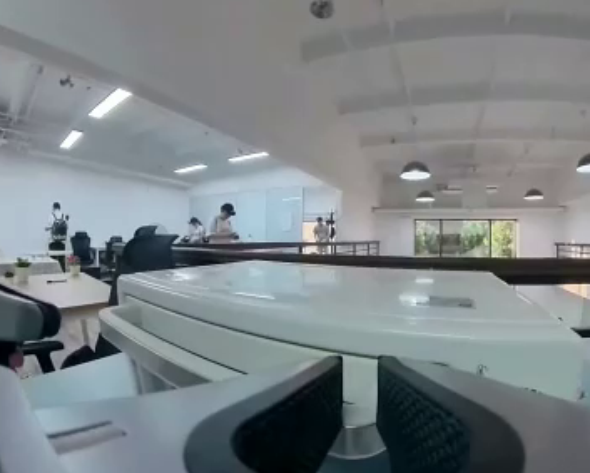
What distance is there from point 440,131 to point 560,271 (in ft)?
15.400

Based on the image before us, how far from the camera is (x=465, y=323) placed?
114 mm

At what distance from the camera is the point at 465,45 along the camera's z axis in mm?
2280

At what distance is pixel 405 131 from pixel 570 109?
122.14 inches

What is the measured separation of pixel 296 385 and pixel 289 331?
0.076 metres

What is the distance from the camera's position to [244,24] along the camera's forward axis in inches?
91.42

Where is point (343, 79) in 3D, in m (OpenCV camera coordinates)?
(0.640, -2.414, 3.438)

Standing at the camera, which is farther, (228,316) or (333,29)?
(333,29)

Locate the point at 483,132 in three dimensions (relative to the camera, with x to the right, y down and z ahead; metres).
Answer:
(3.508, -2.047, 3.707)

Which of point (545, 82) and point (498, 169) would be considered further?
point (498, 169)

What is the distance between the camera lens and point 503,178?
425.6cm

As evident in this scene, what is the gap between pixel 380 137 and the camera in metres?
4.679

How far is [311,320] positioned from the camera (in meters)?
0.150

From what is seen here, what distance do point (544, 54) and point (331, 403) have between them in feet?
14.269

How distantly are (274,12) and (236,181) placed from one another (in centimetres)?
358.9

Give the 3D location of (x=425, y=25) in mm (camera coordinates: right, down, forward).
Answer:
(1416, -2594, 2220)

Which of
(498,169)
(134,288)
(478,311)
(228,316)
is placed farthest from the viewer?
(498,169)

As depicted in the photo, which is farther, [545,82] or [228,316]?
[545,82]

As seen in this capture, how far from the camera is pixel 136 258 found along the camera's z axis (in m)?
1.144

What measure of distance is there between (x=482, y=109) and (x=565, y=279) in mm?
4285

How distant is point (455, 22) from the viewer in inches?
79.89

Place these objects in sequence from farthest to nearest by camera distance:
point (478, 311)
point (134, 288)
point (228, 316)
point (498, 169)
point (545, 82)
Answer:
point (498, 169)
point (545, 82)
point (134, 288)
point (228, 316)
point (478, 311)

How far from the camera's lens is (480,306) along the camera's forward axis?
0.450 ft
